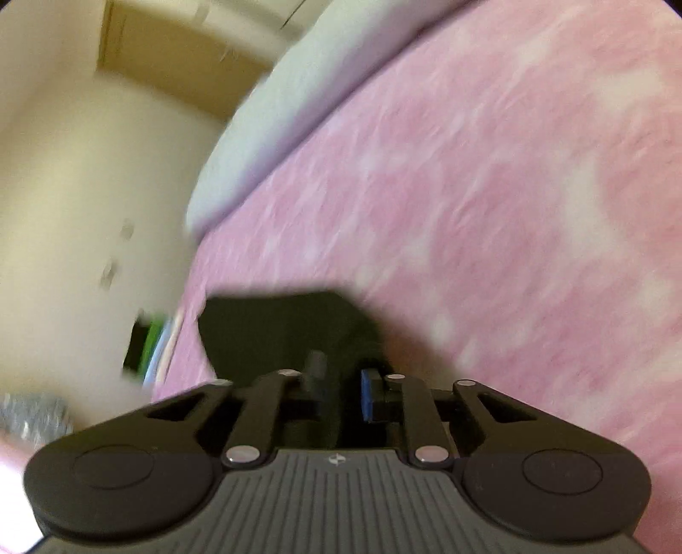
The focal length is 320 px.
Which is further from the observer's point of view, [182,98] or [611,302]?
[182,98]

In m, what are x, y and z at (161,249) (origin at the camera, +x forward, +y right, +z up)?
(1.750, -1.137, 0.277)

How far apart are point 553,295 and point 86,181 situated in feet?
7.902

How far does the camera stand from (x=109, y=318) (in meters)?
1.522

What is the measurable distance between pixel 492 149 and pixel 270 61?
237.0cm

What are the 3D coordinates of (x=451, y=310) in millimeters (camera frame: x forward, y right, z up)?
(184, 66, -10)

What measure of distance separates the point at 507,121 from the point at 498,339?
16.5 centimetres

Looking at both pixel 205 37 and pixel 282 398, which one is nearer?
pixel 282 398

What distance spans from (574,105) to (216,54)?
2.502 metres

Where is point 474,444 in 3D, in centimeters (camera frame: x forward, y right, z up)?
(6.6, 3.2, -3.6)

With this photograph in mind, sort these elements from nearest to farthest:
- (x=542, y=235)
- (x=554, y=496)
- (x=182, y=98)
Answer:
(x=554, y=496)
(x=542, y=235)
(x=182, y=98)

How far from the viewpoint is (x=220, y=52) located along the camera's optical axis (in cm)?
169.3

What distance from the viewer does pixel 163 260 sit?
5.745 ft

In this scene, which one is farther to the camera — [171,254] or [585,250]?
[171,254]

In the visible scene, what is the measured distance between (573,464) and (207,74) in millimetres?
2743

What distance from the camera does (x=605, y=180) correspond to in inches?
4.92

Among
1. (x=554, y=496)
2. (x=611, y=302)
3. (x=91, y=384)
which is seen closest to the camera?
(x=554, y=496)

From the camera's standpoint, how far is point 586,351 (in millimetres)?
115

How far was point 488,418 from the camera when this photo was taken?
0.068 meters

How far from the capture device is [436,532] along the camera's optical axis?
37 mm

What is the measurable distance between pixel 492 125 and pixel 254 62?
7.639 feet

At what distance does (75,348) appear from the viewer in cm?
136.5

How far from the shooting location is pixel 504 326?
0.155m
